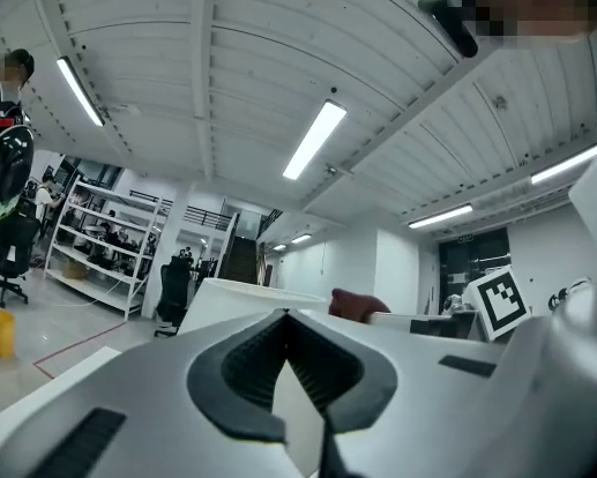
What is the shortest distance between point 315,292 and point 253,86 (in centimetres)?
462.5

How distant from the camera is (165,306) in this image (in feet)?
5.404

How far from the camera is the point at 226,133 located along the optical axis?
2078 mm

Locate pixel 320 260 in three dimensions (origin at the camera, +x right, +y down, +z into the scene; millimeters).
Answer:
(625, 609, 4927)

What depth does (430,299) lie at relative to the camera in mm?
3809

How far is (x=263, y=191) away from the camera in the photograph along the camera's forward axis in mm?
3536

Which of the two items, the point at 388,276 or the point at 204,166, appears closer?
the point at 204,166

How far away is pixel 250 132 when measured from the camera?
6.678 feet

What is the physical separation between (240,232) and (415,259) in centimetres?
583.3

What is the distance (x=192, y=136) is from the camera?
2.142m

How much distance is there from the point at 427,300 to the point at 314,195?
383.1 centimetres

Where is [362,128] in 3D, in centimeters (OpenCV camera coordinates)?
(77.0, -127.8, 176.6)

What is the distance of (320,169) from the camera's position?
8.653 feet

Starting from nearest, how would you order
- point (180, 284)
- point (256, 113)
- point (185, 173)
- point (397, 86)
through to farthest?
point (397, 86), point (256, 113), point (180, 284), point (185, 173)

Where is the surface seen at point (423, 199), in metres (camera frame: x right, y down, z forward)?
(2.376, -0.715, 2.899)

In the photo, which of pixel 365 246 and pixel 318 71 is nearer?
pixel 318 71

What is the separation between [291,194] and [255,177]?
2.780ft

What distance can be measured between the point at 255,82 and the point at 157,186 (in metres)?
6.243

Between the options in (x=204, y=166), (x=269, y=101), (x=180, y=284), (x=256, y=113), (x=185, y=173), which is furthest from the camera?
(x=185, y=173)

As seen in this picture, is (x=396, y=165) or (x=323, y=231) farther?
(x=323, y=231)

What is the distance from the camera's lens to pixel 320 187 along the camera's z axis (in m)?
3.055

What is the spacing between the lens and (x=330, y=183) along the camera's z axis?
2705 mm

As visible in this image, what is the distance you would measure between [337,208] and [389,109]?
7.900ft
